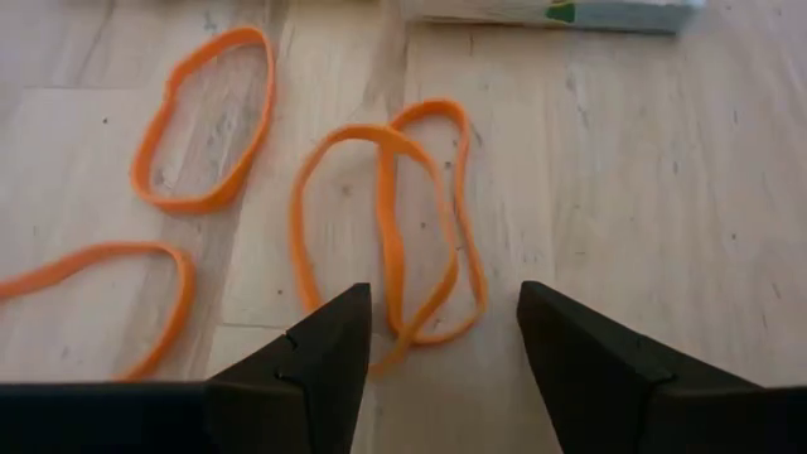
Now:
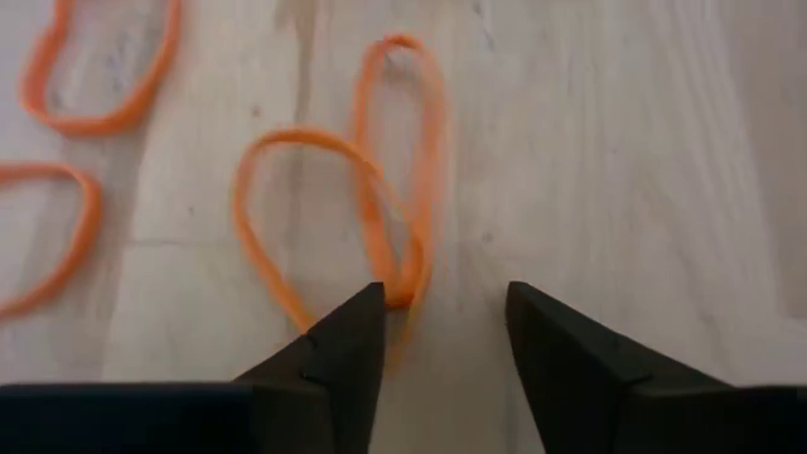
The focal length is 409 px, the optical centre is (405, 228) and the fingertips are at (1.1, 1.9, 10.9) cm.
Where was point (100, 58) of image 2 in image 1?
[200, 139]
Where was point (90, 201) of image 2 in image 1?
[184, 279]
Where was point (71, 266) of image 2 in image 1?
[165, 345]
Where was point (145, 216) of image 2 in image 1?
[235, 297]
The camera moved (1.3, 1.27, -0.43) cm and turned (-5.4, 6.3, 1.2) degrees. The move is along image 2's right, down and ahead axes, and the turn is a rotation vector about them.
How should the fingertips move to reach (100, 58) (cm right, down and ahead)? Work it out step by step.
Match in image 1: (200, 139)
Lens distortion: small
Without the rotation = (200, 139) rotated by (5.4, -6.3, -1.2) degrees = (131, 95)
Disparity in y = 95 - 58 = 37 px
Pixels from centre = 95 - 228 = -133 px
Depth = (focal length * move down - pixels from centre * move ahead) / disparity = (409 * 1.27 - (-133) * (-0.43)) / 37 = (519.43 - 57.19) / 37 = 462.24 / 37 = 12.5 cm
Right of the camera ≈ -9.5 cm
Down from the camera ≈ -5.3 cm
From the fingertips = (right, down, depth) - fingertips = (-9.5, -5.3, 12.5) - (1.1, 1.9, 10.9) = (-10.6, -7.2, 1.6) cm
If I closed now, would that point be between the fingertips? no
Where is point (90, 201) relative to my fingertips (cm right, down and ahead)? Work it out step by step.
Match in image 1: (184, 279)
Lens distortion: small
Without the rotation = (184, 279) rotated by (5.4, -6.3, -1.2) degrees = (125, 248)
Disparity in y = 248 - 201 = 47 px
Pixels from centre = 248 - 228 = 20 px
Depth = (focal length * move down - pixels from centre * move ahead) / disparity = (409 * 1.27 - 20 * (-0.43)) / 47 = (519.43 - (-8.6)) / 47 = 528.03 / 47 = 11.2 cm
Right of the camera = (x - centre x) * depth / focal length = (90 - 405) * 11.2 / 409 = -8.6 cm
Down from the camera = (y - centre y) * depth / focal length = (201 - 228) * 11.2 / 409 = -0.7 cm
From the fingertips = (right, down, depth) - fingertips = (-8.6, -0.7, 11.2) - (1.1, 1.9, 10.9) = (-9.7, -2.6, 0.3) cm
If I closed now, would that point be between the fingertips? no
